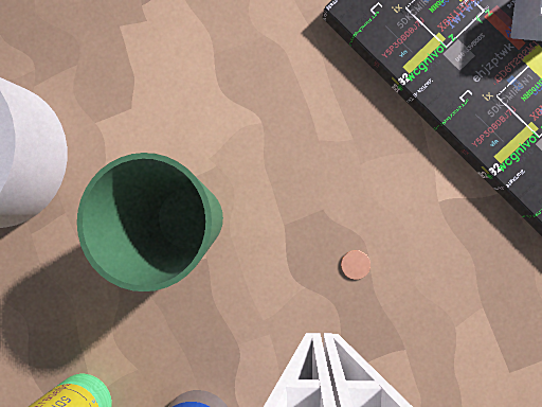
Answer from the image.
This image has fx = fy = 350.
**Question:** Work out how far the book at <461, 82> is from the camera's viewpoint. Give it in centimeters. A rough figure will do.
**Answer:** The book at <461, 82> sits about 23 cm away.

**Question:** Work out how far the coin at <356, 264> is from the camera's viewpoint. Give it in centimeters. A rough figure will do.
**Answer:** The coin at <356, 264> sits about 24 cm away.

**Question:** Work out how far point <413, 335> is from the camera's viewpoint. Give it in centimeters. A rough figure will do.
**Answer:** Point <413, 335> sits about 24 cm away.

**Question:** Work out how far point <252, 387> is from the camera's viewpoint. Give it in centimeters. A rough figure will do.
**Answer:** Point <252, 387> sits about 25 cm away.

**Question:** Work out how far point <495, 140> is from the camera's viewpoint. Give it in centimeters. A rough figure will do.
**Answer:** Point <495, 140> sits about 22 cm away.

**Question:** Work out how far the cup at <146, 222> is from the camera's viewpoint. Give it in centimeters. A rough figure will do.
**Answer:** The cup at <146, 222> sits about 23 cm away.

